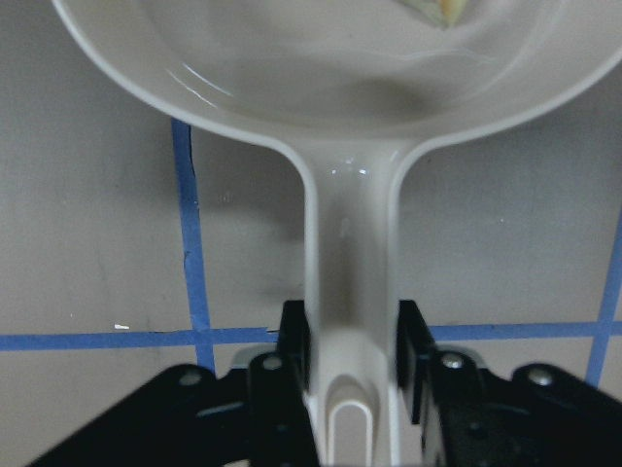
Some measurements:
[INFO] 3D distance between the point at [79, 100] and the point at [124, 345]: 131 mm
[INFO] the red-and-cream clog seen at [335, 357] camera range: not in view
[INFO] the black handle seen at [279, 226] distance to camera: not in this picture
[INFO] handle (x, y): [350, 293]
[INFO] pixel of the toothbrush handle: toothbrush handle not visible
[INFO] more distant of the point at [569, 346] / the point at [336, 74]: the point at [569, 346]
